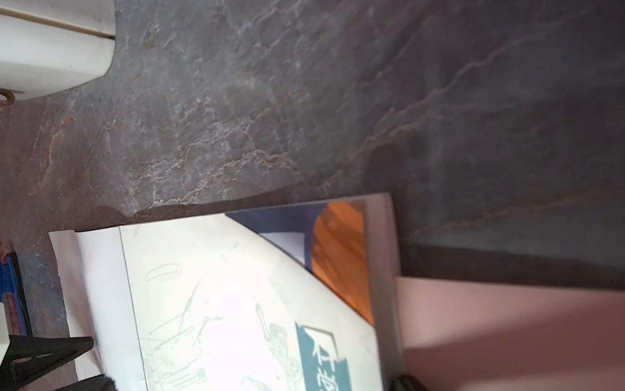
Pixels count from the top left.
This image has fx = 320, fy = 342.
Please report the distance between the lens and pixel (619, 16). Approximately 82 mm.
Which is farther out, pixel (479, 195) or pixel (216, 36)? Pixel (216, 36), by depth.
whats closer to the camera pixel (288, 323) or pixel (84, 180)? Pixel (288, 323) is in front.
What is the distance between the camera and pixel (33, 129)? 287 mm from the camera.
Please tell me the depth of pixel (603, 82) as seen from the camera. Looks like 84 mm.
